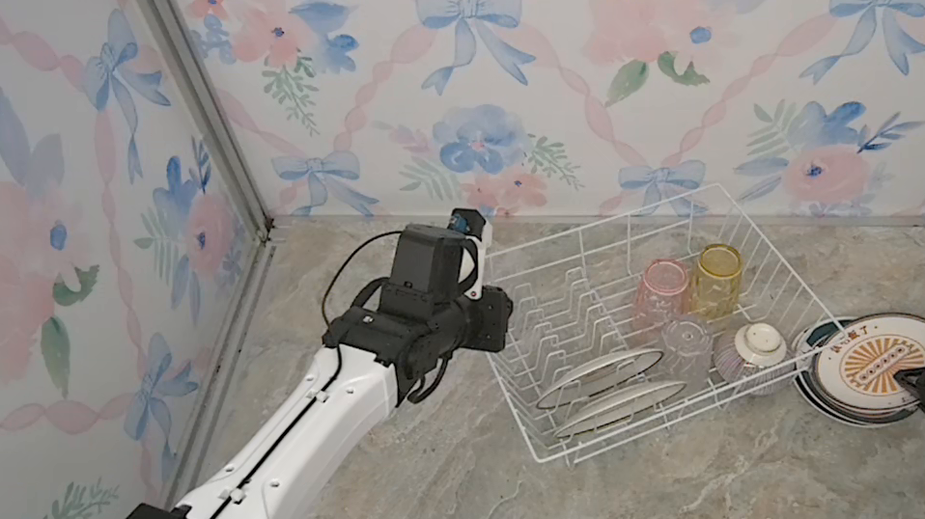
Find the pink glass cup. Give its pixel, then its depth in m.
(664, 293), 0.988 m
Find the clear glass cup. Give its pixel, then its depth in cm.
(680, 354), 93.2 cm
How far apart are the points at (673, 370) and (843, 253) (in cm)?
42.1
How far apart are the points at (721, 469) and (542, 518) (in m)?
0.245
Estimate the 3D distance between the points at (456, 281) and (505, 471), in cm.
36.3
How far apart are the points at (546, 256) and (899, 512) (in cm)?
62.9
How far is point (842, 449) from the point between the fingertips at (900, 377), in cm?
12.2
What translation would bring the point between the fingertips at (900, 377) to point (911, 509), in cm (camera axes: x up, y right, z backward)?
-16.3, -0.3, 3.9
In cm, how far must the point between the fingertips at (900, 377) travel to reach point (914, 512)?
17.1
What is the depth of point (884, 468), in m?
0.952
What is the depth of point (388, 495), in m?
0.925
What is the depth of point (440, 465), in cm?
95.1
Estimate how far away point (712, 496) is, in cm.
92.4
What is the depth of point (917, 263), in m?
1.177
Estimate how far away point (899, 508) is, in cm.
91.6
